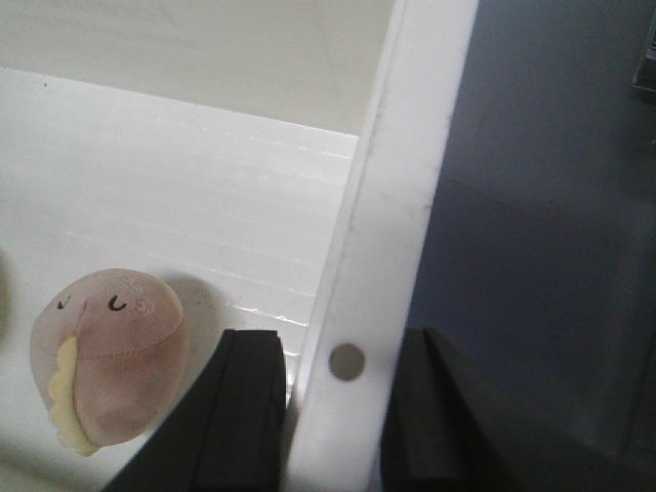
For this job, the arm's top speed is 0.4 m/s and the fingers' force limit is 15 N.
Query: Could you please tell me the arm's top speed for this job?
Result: The arm's top speed is 0.4 m/s.
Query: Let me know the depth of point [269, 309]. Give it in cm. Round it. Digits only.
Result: 32
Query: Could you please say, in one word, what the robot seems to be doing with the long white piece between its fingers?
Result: Grasping
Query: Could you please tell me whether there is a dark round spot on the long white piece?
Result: Yes, there is one.
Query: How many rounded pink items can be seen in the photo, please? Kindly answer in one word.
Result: One
